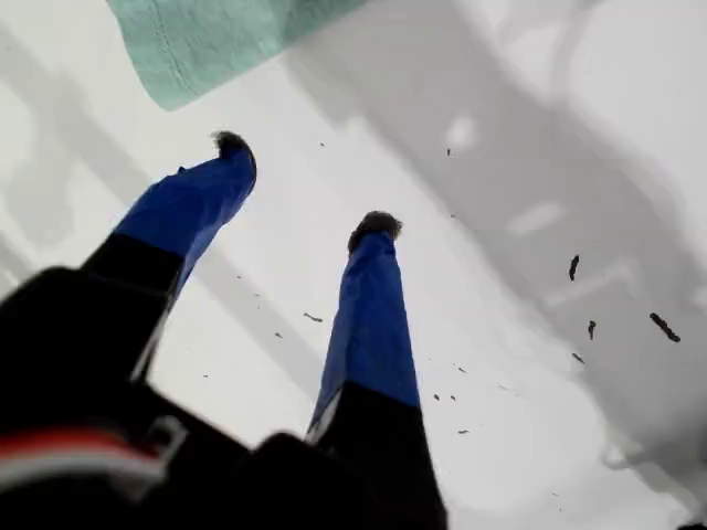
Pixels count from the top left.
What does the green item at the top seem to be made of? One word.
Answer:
Fabric
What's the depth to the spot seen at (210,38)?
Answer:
In camera coordinates, the spot seen at (210,38) has a depth of 22.0 centimeters.
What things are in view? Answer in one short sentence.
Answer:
A gripper with blue-wrapped fingers, a piece of light green cloth and scattered dark crumbs on a white surface.
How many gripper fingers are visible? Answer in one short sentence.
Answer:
There are two gripper fingers.
